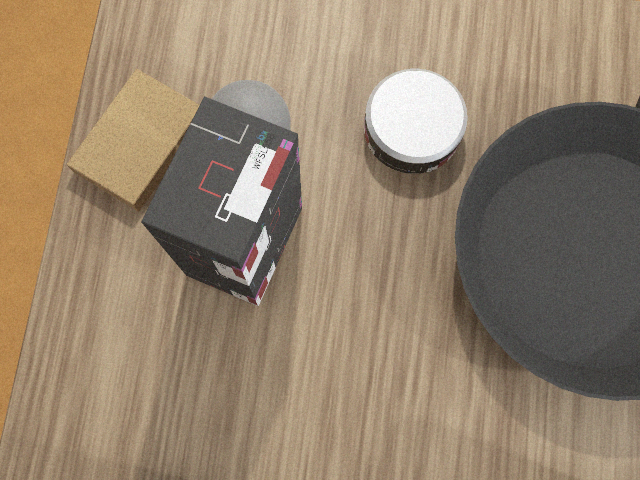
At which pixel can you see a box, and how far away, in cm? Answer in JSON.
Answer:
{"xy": [134, 140], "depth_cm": 62.9}

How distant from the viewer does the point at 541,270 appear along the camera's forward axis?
0.622 m

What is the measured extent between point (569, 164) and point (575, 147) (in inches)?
0.61

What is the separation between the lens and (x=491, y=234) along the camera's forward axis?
629mm

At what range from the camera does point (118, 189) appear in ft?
2.027

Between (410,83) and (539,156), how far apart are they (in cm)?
12.8

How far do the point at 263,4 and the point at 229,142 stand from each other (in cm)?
26.2

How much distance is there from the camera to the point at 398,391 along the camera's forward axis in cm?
60.1

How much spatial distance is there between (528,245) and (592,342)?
9.3cm

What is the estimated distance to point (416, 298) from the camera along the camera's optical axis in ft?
2.031

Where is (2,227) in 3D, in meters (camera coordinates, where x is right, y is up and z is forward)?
(-0.663, 0.026, 1.566)

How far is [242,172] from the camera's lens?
0.467 meters

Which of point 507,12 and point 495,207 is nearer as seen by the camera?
point 495,207

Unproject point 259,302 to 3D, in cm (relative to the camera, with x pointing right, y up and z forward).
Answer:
(-4.9, -5.1, 61.3)

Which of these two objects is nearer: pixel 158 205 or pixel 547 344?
pixel 158 205

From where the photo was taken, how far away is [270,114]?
0.589 meters

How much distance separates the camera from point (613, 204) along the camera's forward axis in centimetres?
63.6
